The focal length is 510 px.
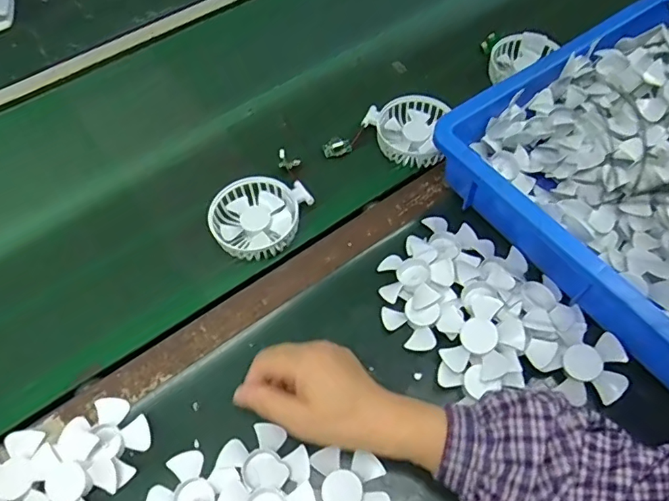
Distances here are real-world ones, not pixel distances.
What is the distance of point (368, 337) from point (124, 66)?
528 millimetres

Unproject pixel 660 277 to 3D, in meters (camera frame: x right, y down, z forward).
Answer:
(0.289, 0.024, 0.454)

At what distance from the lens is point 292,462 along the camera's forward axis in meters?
0.416

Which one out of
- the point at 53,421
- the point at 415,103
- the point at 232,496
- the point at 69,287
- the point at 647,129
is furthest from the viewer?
the point at 415,103

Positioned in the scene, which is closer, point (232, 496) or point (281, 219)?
point (232, 496)

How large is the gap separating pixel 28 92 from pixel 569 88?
2.230ft

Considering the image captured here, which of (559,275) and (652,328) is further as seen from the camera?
(559,275)

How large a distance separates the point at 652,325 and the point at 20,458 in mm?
518

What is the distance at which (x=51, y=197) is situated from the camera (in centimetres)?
56.7

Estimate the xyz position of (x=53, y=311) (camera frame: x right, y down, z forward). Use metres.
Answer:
(-0.306, 0.067, 0.558)

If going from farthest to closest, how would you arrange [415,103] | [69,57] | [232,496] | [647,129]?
[69,57] > [415,103] > [647,129] > [232,496]

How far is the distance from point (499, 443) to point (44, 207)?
513 millimetres

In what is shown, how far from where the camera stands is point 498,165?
549 mm

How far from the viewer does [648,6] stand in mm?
595

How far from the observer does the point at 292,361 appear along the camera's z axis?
15.73 inches

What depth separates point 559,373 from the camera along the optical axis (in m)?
0.462

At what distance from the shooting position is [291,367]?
1.305ft

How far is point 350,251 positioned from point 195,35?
43.7 centimetres

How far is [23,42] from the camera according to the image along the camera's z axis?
0.748m

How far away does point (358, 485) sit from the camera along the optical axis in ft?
1.330

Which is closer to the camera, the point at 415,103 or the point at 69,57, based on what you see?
the point at 415,103

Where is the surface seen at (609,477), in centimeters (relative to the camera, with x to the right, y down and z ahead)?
(18.4, 15.2, 34.3)

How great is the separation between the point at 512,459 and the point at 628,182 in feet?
0.960
